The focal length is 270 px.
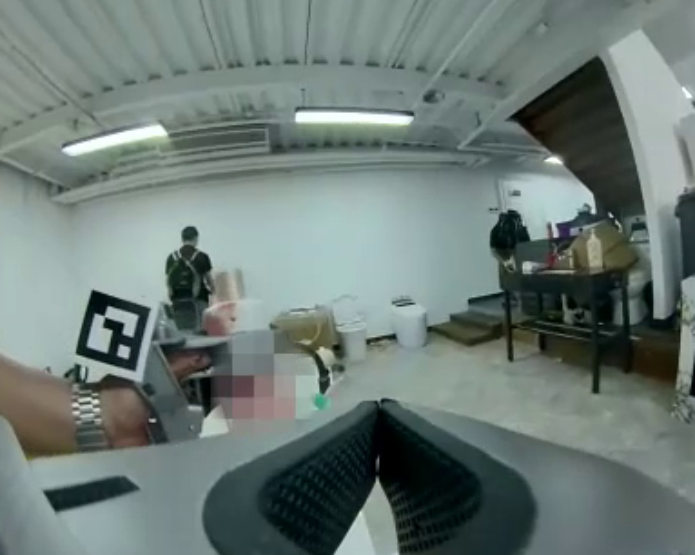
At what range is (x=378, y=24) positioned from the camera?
62.44 inches

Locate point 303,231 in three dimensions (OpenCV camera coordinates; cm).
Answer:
(-59.6, -62.1, 365.4)

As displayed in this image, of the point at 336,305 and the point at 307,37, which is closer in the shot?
the point at 307,37

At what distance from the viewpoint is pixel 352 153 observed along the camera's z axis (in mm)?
3291

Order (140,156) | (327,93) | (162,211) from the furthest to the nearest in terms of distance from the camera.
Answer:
(162,211), (140,156), (327,93)

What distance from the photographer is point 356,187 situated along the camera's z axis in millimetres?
3758

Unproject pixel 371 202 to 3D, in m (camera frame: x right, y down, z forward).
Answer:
(0.328, -1.082, 3.799)

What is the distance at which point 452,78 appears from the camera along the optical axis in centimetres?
220.8

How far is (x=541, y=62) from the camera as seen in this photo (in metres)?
1.682

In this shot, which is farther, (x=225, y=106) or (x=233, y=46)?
(x=225, y=106)

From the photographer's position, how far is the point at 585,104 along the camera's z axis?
1965mm

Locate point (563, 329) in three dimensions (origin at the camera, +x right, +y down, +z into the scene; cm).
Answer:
(179.8, 46.8, 186.6)

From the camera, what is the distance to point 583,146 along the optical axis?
7.956ft

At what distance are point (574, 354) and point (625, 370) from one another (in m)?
0.497

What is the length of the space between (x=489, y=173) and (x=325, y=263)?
3228 millimetres

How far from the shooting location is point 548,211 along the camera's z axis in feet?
14.428

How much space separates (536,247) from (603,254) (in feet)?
2.802

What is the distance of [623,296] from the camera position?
141.1 cm

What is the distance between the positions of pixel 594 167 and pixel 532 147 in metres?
1.117

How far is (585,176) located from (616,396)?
3068 millimetres

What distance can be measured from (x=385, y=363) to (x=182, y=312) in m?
2.242

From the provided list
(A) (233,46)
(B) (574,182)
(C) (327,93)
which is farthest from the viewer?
(B) (574,182)

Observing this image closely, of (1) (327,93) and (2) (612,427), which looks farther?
(1) (327,93)
